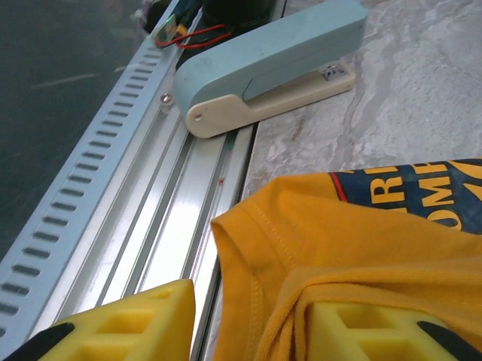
From which side should air be blown at the lettering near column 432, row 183 to move it away from the photo's middle, left or right?
a. left
b. right
a.
Is the lettering closer to the image's left edge than to its right edge?
a. yes
b. no
b.
